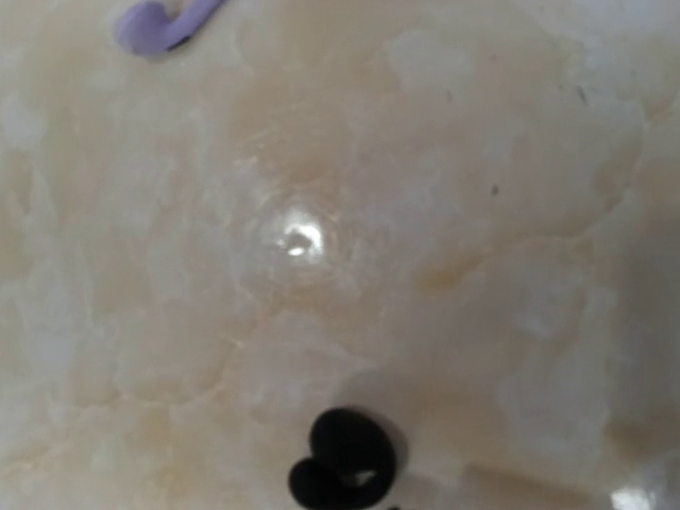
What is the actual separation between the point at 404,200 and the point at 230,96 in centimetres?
5.3

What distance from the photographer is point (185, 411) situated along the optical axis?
13.7 centimetres

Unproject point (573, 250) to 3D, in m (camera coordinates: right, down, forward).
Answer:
(0.052, -0.001, 0.113)

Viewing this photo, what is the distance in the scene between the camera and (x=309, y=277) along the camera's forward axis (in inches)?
5.07

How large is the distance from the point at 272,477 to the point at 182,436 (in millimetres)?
27

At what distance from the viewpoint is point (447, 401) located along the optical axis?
0.119 meters

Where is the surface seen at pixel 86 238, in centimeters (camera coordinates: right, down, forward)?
(-7.1, -0.5, 14.7)

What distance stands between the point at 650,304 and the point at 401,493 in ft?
0.233

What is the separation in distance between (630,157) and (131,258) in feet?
0.418

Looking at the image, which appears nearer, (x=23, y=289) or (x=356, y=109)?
(x=356, y=109)

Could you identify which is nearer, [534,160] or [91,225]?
[534,160]

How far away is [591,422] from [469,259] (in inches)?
1.80

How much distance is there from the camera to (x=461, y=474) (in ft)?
0.385

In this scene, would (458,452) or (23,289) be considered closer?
(458,452)

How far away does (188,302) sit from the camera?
137 mm

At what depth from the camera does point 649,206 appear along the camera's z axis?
0.357 ft

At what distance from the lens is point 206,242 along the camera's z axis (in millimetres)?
137

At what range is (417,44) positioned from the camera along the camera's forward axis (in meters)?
0.124

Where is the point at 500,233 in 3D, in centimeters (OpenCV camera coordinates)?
(3.7, -0.5, 11.7)

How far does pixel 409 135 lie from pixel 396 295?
3.7 centimetres

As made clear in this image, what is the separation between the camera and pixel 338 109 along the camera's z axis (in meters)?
0.129
